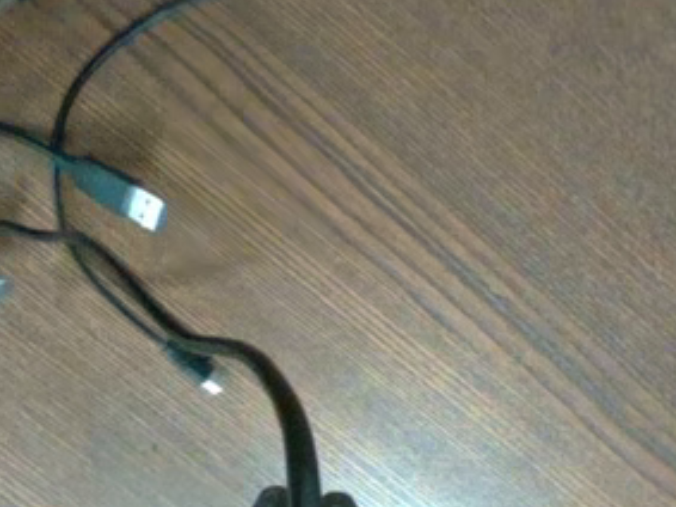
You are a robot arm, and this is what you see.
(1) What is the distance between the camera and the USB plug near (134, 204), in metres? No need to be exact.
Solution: 0.31 metres
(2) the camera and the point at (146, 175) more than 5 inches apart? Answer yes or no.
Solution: yes
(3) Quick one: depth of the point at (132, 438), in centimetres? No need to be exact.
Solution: 32 centimetres
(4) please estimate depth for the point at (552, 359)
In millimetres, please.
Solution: 329 millimetres
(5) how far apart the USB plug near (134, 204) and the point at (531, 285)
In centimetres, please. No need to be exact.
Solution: 17 centimetres
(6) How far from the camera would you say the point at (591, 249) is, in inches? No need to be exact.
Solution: 13 inches
